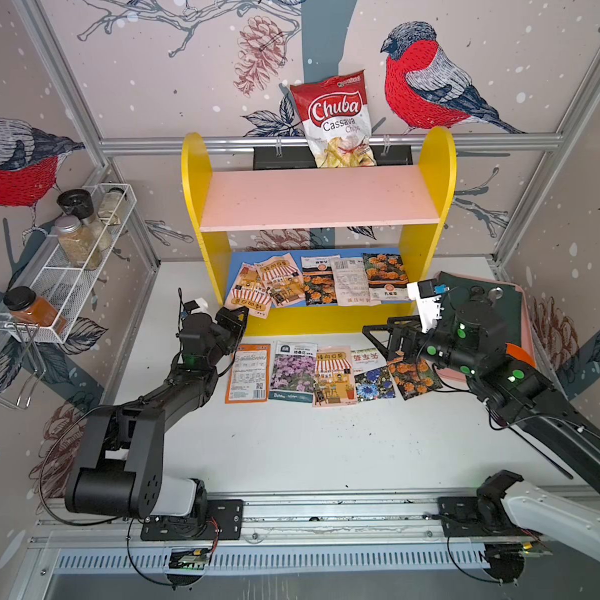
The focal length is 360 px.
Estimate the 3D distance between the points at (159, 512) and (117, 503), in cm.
12.9
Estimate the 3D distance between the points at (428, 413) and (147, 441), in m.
0.69
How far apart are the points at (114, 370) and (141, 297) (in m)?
0.27
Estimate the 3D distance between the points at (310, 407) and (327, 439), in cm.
8.8
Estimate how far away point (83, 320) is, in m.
0.92
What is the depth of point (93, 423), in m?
0.47
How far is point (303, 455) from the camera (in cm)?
83.9
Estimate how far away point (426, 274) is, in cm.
86.8
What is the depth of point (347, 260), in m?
1.02
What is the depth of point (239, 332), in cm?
80.2
